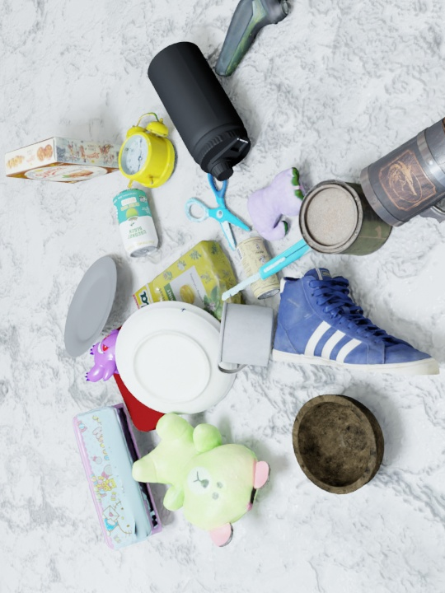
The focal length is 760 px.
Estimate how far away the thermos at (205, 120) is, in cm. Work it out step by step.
Edge pixels: (159, 51), (231, 176)
True size parallel to the image plane ≈ 20.4 cm
Size in the image = √((231 − 159)² + (176 − 51)²) = 144 px
Distance = focal length × true size / size in the image = 760 × 20.4 / 144 = 107.7 cm
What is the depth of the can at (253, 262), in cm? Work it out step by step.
Edge pixels: (251, 236), (268, 298)
True size parallel to the image plane ≈ 8.8 cm
Size in the image = √((268 − 251)² + (298 − 236)²) = 64 px
Distance = focal length × true size / size in the image = 760 × 8.8 / 64 = 104.5 cm
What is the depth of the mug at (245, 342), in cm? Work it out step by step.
Edge pixels: (232, 303), (232, 373)
True size parallel to the image plane ≈ 9.5 cm
Size in the image = 373 − 303 = 70 px
Distance = focal length × true size / size in the image = 760 × 9.5 / 70 = 103.1 cm
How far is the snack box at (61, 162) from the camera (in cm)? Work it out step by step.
Edge pixels: (4, 155), (118, 163)
True size parallel to the image plane ≈ 18.8 cm
Size in the image = √((118 − 4)² + (163 − 155)²) = 114 px
Distance = focal length × true size / size in the image = 760 × 18.8 / 114 = 125.3 cm
